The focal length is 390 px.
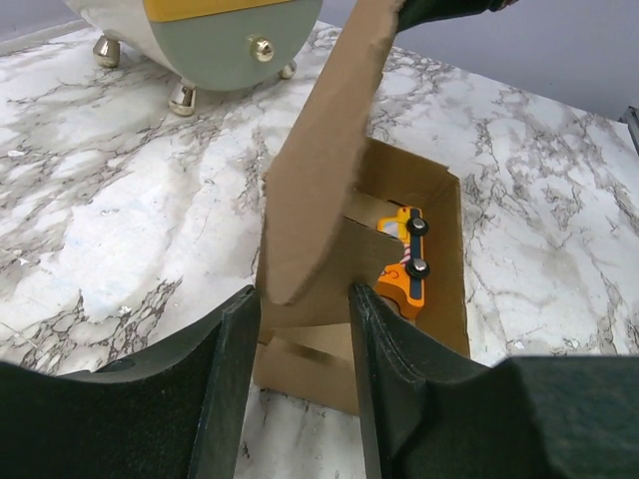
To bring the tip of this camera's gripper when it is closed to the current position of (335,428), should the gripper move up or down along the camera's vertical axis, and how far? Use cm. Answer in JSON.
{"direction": "down", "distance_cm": 8.0}

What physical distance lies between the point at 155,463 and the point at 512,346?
25.9 cm

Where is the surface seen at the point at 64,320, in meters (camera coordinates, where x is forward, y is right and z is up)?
(0.221, -0.148, -0.043)

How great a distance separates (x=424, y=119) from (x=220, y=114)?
9.45 inches

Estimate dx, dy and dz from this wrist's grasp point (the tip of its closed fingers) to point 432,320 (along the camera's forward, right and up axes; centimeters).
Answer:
(8.5, 7.3, -2.7)

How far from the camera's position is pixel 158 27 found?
0.975 ft

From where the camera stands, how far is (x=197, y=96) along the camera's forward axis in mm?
413

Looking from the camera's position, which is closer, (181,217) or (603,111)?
(181,217)

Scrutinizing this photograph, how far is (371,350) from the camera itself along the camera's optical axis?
0.090m

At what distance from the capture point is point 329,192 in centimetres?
12.4

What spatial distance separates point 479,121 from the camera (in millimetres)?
496

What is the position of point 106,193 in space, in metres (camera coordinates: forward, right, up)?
(0.295, -0.164, 0.039)

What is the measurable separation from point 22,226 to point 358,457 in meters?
0.260

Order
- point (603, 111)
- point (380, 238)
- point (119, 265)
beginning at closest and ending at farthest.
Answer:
point (380, 238) → point (119, 265) → point (603, 111)

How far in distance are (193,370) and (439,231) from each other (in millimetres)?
234

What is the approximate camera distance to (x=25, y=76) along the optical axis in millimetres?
382

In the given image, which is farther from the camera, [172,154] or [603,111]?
[603,111]

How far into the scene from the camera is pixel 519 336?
0.893ft

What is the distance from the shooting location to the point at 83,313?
8.90 inches

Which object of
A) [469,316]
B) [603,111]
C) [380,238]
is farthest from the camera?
[603,111]

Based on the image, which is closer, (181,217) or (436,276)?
(436,276)

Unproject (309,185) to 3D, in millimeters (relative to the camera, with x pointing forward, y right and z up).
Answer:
(132, -5, 20)

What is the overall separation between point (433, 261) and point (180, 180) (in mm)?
210

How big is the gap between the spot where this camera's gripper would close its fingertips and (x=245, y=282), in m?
0.122

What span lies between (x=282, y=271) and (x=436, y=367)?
0.079m

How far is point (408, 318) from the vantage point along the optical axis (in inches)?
9.97

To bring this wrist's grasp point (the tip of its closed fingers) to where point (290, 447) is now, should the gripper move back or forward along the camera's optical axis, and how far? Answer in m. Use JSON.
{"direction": "forward", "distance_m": 0.049}
